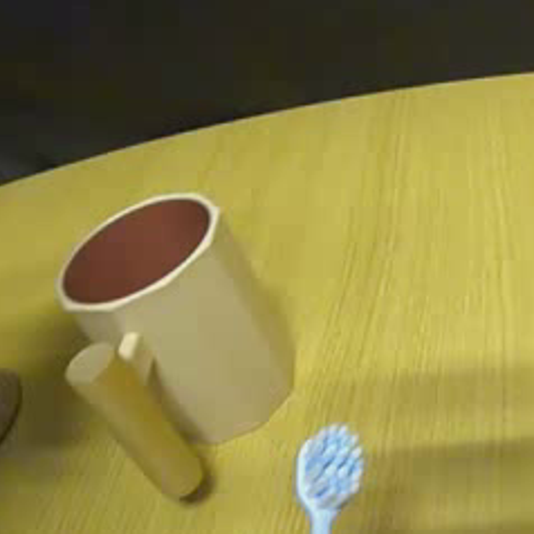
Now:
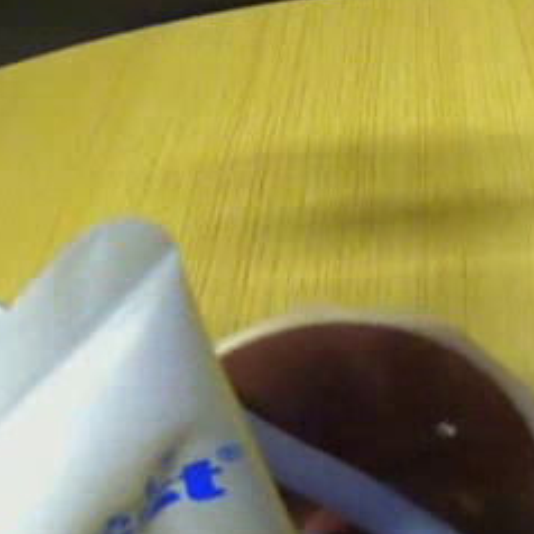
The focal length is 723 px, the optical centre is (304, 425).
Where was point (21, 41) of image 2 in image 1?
[79, 147]
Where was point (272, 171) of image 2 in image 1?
hidden
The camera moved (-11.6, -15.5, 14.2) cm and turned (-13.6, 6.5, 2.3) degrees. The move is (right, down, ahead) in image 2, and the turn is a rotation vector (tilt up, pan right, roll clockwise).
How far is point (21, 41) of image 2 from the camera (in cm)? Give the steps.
Same point in image 1: (79, 147)
Lens distortion: too large to triangulate
Depth ≈ 33.3 cm
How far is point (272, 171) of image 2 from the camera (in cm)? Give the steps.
Same point in image 1: hidden, so can't triangulate
Depth ≈ 27.5 cm
